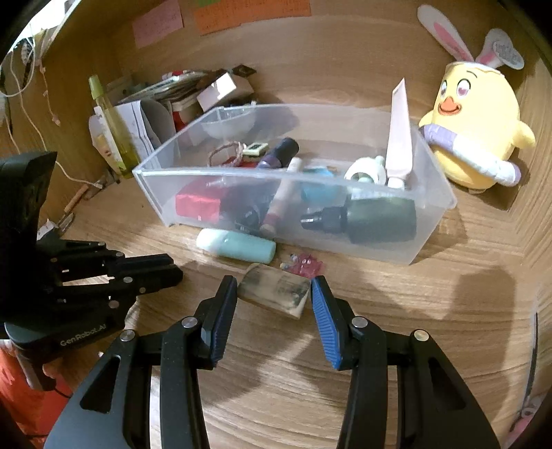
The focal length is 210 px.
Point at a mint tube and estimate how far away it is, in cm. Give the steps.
Position in the image: (238, 247)
Endpoints: (233, 259), (238, 231)
Size in pixels = √((238 − 233)² + (259 − 231)²) = 28 px
True size ≈ 2.4 cm
Depth = focal length × true size ÷ size in pixels = 210 × 2.4 ÷ 28 = 18.0 cm
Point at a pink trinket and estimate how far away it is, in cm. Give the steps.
Position in the image: (305, 267)
Endpoints: (287, 259), (323, 270)
Size in pixels = √((323 − 287)² + (270 − 259)²) = 38 px
True size ≈ 3.1 cm
Depth = focal length × true size ÷ size in pixels = 210 × 3.1 ÷ 38 = 17.1 cm
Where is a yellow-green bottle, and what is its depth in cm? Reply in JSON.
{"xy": [114, 127], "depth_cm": 26.5}
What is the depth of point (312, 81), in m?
0.291
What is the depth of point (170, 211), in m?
0.204
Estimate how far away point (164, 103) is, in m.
0.274
